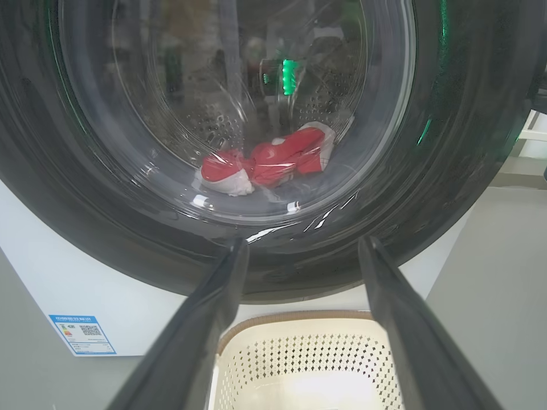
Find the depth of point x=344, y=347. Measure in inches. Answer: 17.7 in
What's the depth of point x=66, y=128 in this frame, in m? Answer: 0.270 m
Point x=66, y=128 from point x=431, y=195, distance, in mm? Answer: 353 mm
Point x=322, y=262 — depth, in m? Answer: 0.317 m
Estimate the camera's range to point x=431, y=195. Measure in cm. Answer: 26.8 cm
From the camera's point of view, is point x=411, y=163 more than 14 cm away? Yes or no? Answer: yes
